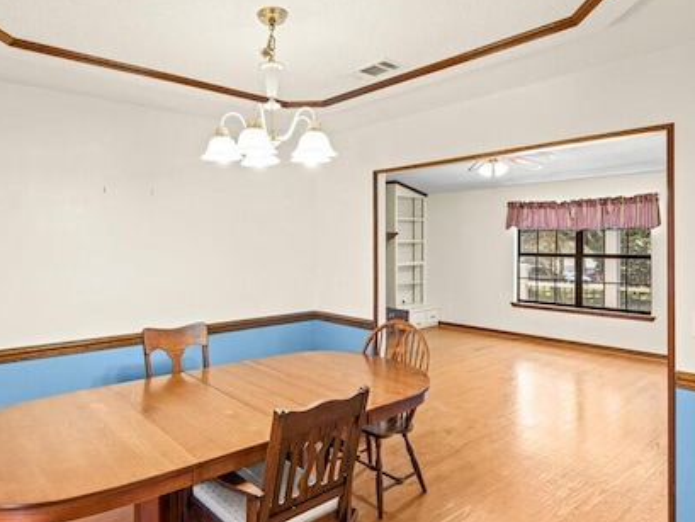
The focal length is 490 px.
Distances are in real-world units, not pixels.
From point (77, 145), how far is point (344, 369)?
208 centimetres

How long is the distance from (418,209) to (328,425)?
6981 millimetres

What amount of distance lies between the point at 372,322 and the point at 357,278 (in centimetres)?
38

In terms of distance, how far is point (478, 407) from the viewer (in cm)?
455

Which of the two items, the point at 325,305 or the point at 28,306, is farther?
the point at 325,305

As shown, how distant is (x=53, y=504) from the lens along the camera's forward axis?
4.29 ft

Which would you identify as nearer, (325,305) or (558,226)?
(325,305)

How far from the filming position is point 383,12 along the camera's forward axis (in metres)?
1.97

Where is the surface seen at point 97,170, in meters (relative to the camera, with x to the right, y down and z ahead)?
(-1.57, -0.57, 2.91)

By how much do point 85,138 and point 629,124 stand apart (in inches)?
119

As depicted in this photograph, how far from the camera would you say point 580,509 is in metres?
2.91

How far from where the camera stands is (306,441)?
5.69ft

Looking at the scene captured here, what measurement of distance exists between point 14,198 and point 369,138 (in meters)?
2.49

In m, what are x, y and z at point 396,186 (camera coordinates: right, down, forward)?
(0.72, -1.16, 7.65)

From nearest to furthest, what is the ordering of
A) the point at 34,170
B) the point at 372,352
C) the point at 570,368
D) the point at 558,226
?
the point at 34,170 < the point at 372,352 < the point at 570,368 < the point at 558,226

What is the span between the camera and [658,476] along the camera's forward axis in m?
3.35

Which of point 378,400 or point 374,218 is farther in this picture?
point 374,218

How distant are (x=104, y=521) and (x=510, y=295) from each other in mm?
6514

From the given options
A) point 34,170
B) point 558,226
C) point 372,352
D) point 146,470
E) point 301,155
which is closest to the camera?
point 146,470

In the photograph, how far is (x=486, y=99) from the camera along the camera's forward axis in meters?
3.12

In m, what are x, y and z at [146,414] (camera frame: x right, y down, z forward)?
(-0.83, 0.62, 1.96)

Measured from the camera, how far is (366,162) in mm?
3886

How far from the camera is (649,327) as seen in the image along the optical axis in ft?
21.5
